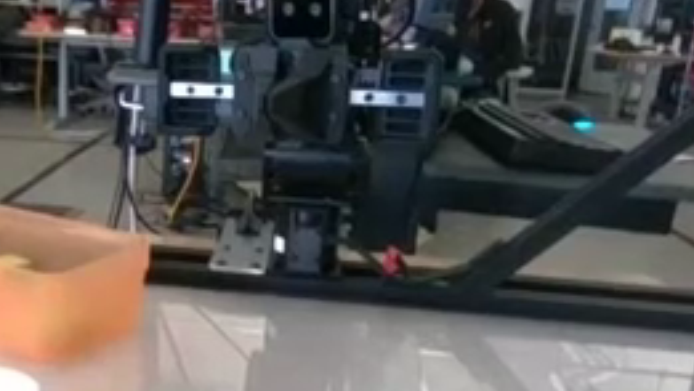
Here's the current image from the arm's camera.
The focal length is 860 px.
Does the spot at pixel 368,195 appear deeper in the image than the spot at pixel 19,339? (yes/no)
yes
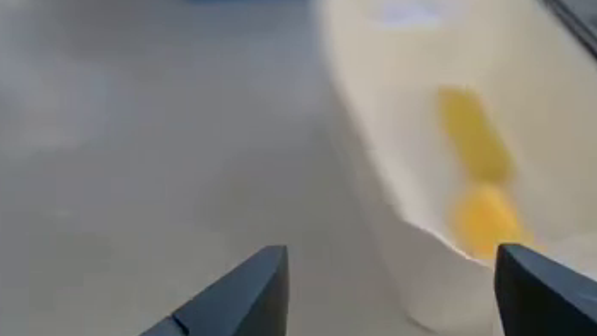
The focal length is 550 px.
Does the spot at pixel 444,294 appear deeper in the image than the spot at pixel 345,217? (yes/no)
no
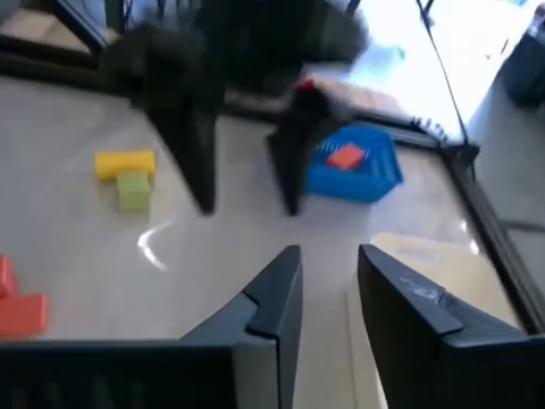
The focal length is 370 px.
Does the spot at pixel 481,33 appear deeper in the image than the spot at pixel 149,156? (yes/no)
yes
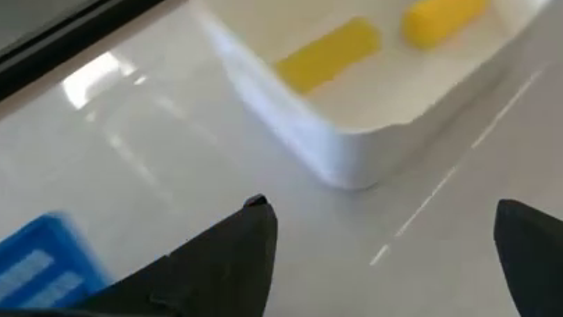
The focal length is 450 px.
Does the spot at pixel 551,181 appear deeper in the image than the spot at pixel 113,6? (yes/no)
no
